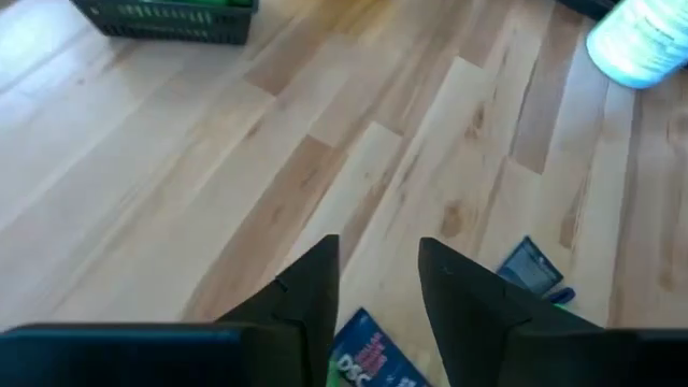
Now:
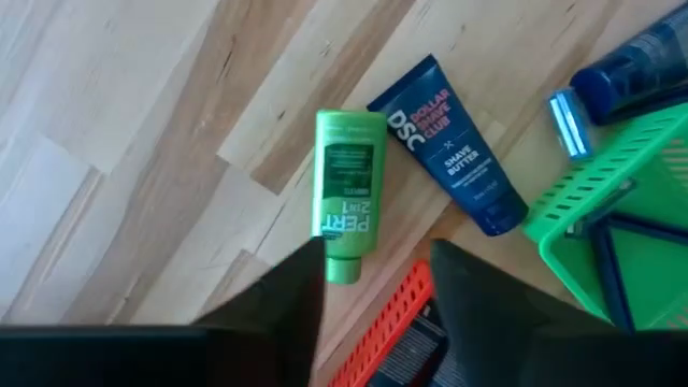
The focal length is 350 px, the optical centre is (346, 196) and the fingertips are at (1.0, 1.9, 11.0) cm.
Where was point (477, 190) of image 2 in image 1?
out of view
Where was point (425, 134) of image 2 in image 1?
[369, 373]
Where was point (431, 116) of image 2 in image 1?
[371, 356]
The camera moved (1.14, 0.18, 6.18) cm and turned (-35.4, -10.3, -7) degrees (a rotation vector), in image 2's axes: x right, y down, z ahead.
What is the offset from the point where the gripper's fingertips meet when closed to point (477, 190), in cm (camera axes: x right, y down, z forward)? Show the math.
In image 1: out of view, so can't triangulate
Estimated depth ≈ 18.8 cm
Right of the camera = (x − centre x) × depth / focal length = (477 − 346) × 18.8 / 350 = 7.0 cm
Down from the camera = (y − centre y) × depth / focal length = (190 − 196) × 18.8 / 350 = -0.3 cm
Offset = (right, down, depth) − fingertips = (7.0, -0.3, 18.8) − (1.0, 1.9, 11.0) = (6.0, -2.2, 7.8) cm
Between the fingers? no
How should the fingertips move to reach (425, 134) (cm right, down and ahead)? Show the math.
In image 1: (369, 373)
Lens distortion: small, but the shift is too small to rely on once the turn is undone
Estimated depth ≈ 19.1 cm
Right of the camera = (x − centre x) × depth / focal length = (425 − 346) × 19.1 / 350 = 4.3 cm
Down from the camera = (y − centre y) × depth / focal length = (134 − 196) × 19.1 / 350 = -3.4 cm
Offset = (right, down, depth) − fingertips = (4.3, -3.4, 19.1) − (1.0, 1.9, 11.0) = (3.3, -5.3, 8.1) cm
Between the fingers? no
